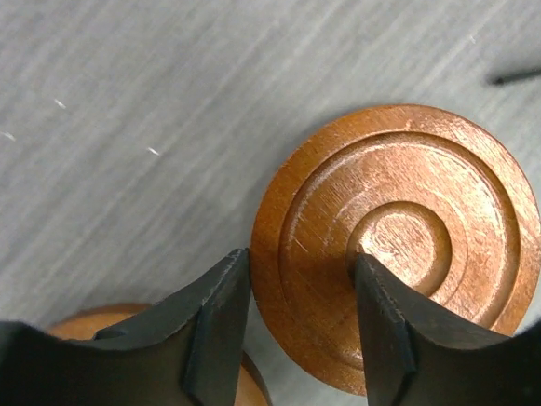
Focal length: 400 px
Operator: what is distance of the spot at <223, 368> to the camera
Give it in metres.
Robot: Approx. 0.11 m
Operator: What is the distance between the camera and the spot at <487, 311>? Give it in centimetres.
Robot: Approx. 14 cm
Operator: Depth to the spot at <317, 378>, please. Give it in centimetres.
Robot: Approx. 15 cm
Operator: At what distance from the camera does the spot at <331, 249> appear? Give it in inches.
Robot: Approx. 6 in
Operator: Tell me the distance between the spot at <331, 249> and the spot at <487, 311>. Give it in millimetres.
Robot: Approx. 64 mm
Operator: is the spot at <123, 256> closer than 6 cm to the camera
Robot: No
